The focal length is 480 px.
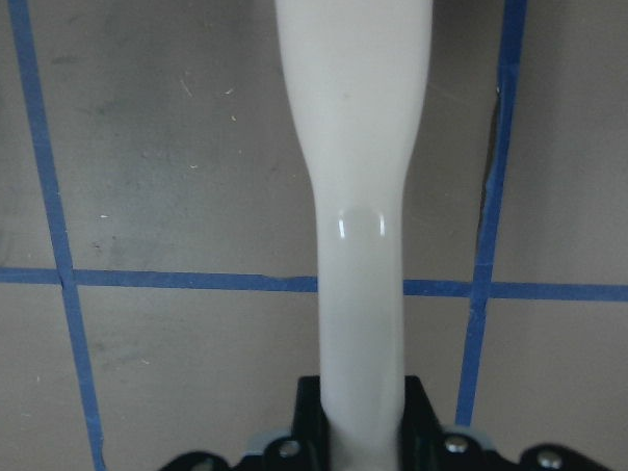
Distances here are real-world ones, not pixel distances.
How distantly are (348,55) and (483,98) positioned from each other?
0.14 metres

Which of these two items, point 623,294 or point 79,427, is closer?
point 623,294

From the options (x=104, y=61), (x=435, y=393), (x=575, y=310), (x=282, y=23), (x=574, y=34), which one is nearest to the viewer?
(x=282, y=23)

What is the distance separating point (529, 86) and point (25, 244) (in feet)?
0.93

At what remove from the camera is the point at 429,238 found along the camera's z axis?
258 mm

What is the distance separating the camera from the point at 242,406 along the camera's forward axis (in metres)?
0.31

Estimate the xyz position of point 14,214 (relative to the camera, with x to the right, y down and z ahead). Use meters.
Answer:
(-0.169, -0.012, 0.273)

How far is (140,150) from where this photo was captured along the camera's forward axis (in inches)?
10.03

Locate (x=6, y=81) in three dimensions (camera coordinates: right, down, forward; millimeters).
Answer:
(-157, -79, 248)

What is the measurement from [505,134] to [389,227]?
14.2 centimetres

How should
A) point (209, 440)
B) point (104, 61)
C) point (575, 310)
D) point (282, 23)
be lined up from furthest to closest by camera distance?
point (209, 440) → point (575, 310) → point (104, 61) → point (282, 23)

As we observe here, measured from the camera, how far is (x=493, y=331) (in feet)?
0.90

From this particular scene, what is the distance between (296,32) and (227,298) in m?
0.19

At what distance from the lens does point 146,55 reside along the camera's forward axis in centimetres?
23.8

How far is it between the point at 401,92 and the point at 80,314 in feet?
0.82

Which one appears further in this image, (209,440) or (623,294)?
(209,440)

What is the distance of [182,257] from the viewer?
0.27 metres

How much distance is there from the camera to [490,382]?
286 mm

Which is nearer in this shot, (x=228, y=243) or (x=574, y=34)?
(x=574, y=34)

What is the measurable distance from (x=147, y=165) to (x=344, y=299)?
17.3 cm

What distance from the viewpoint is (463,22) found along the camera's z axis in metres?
0.22

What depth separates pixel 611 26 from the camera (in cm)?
21.6

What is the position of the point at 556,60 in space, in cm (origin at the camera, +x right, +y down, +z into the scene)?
(11.3, -8.1, 22.2)
